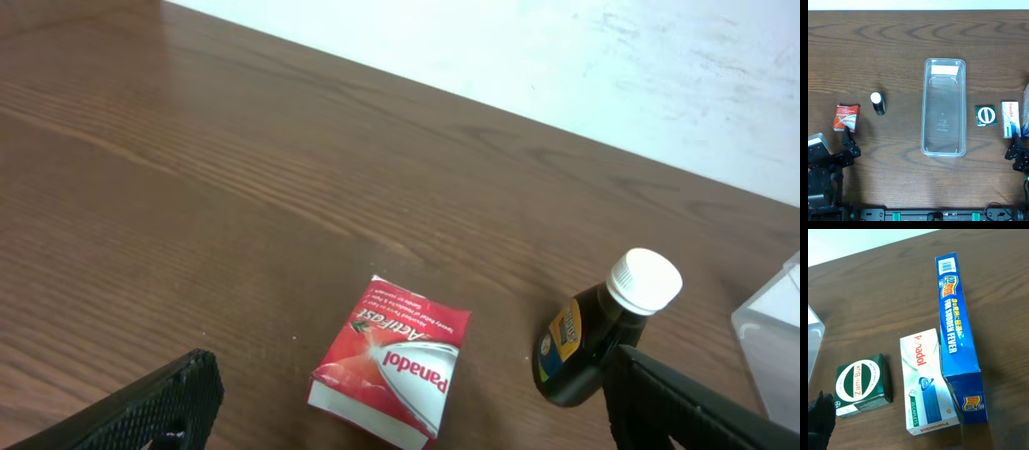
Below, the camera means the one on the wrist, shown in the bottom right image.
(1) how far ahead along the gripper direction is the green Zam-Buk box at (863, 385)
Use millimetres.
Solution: 116 millimetres
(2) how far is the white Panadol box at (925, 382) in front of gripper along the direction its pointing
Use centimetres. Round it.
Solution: 10 centimetres
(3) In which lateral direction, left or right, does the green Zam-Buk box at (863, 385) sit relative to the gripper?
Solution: left
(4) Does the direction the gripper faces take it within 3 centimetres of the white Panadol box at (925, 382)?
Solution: no
